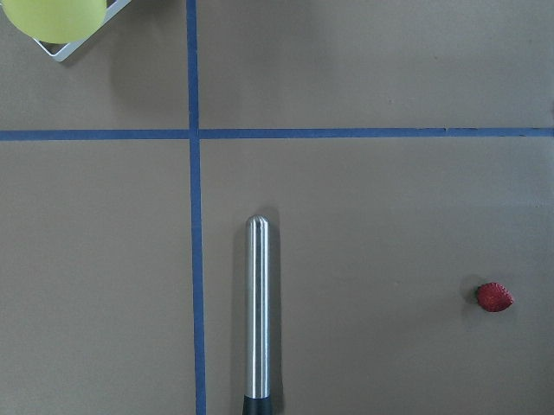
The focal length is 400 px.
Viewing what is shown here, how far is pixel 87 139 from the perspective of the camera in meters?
0.39

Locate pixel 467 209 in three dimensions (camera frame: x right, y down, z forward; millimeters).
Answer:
(203, 0, 431)

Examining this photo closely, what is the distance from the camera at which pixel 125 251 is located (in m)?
0.39

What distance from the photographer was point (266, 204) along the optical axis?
1.342 ft

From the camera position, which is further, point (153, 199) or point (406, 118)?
point (406, 118)

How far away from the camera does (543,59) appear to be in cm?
44.6

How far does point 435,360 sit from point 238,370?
20.6cm

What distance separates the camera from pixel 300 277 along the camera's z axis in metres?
0.41

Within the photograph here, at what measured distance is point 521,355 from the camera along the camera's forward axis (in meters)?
0.43

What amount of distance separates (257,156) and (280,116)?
0.158 ft

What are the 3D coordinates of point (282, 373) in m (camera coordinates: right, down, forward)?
(0.005, 0.166, 0.406)

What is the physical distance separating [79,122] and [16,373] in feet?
0.81

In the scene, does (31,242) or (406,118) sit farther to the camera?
(406,118)

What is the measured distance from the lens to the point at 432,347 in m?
0.42

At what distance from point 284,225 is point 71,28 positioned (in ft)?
0.82

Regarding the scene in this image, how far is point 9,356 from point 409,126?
45.7 centimetres

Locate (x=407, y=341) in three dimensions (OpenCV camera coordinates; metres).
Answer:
(0.135, 0.138, 0.420)

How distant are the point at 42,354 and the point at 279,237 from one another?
0.25m

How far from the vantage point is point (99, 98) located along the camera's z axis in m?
0.40

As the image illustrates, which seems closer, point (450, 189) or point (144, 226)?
point (144, 226)

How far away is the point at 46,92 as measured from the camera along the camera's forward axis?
390 millimetres
